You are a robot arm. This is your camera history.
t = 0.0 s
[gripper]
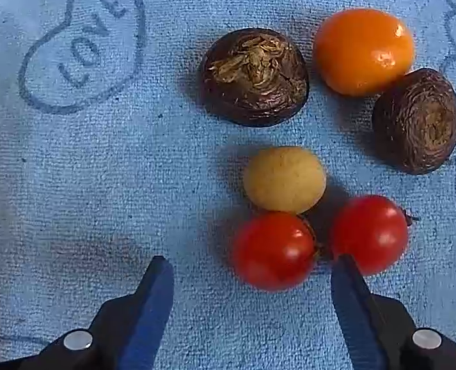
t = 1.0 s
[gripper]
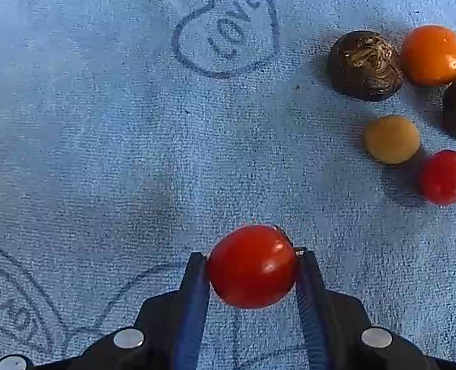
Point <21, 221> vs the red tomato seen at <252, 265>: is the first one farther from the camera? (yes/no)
yes
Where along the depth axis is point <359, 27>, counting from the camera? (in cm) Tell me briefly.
From the viewpoint of this photo, point <359, 27> is 20.9cm away.
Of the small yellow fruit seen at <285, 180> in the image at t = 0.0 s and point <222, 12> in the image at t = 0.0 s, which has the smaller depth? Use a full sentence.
Between the small yellow fruit seen at <285, 180> in the image at t = 0.0 s and point <222, 12> in the image at t = 0.0 s, the one that comes first in depth is the small yellow fruit seen at <285, 180> in the image at t = 0.0 s.
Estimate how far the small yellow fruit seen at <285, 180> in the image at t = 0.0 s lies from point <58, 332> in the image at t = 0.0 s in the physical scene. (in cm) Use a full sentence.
The small yellow fruit seen at <285, 180> in the image at t = 0.0 s lies at a distance from point <58, 332> in the image at t = 0.0 s of about 10.1cm.
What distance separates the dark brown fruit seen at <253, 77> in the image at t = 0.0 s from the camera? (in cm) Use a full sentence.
Along the camera's viewing axis, the dark brown fruit seen at <253, 77> in the image at t = 0.0 s is 13.3cm out.
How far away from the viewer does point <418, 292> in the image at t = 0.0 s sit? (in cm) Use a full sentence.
In camera coordinates, point <418, 292> in the image at t = 0.0 s has a depth of 13.8cm.
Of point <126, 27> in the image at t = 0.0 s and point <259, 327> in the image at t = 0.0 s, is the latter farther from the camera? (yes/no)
no
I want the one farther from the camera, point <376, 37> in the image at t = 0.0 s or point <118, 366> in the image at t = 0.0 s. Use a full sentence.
Looking at point <376, 37> in the image at t = 0.0 s and point <118, 366> in the image at t = 0.0 s, the one further back is point <376, 37> in the image at t = 0.0 s.
